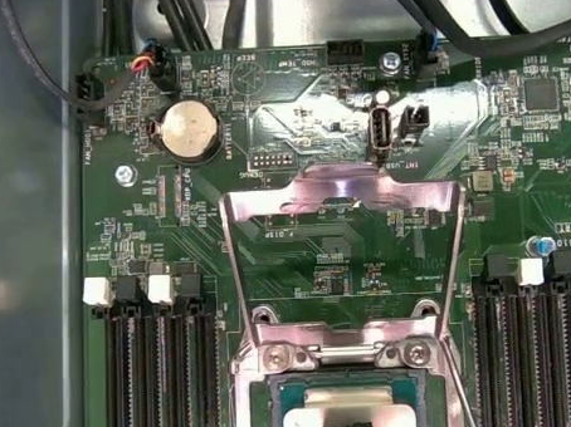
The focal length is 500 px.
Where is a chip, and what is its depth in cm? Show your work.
Pixel: (540, 89)
Edges: (525, 94), (557, 94)
Apparent size = 557 - 525 = 32 px
Physical size ≈ 1.1 cm
Depth = focal length · physical size / apparent size = 500 · 1.1 / 32 = 17.2 cm
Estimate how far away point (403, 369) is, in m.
0.163
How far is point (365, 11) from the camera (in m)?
0.191
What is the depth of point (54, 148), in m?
0.164
